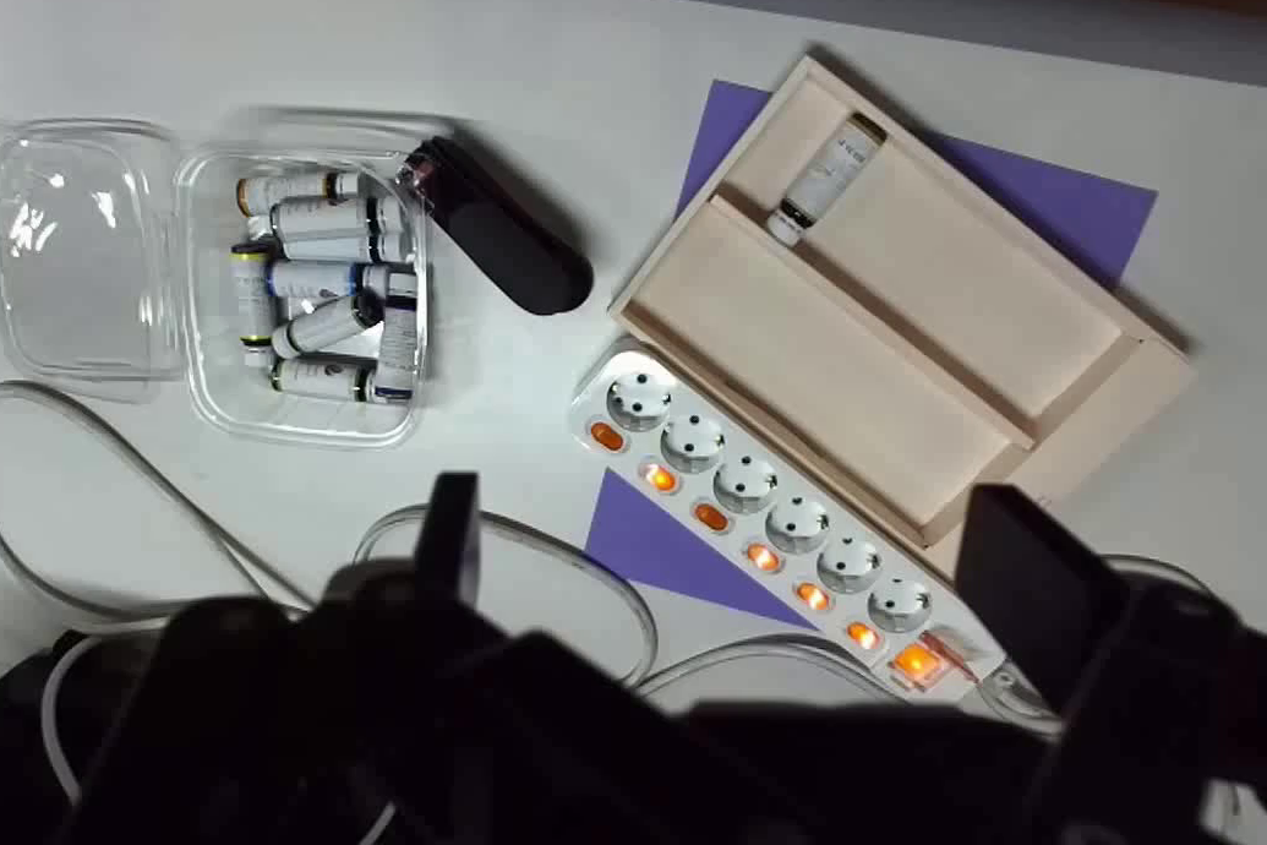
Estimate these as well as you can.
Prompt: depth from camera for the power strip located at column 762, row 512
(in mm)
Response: 559 millimetres

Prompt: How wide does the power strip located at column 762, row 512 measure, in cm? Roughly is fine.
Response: 7 centimetres

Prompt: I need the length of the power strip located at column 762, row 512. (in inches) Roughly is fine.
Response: 12 inches

